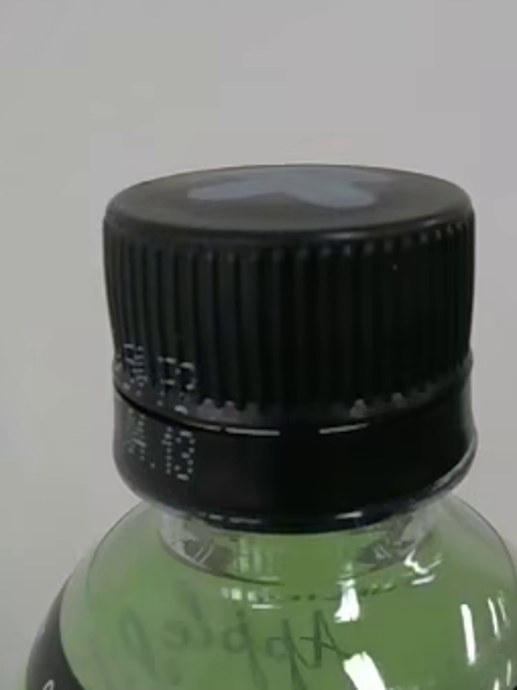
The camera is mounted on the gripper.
point [7, 520] camera range (millimetres) = 238
point [7, 520] to point [489, 163] straight line (millimetres) = 227
camera range gap point [491, 21] over point [39, 503] (millimetres) = 69
point [489, 163] depth estimate (millimetres) = 327
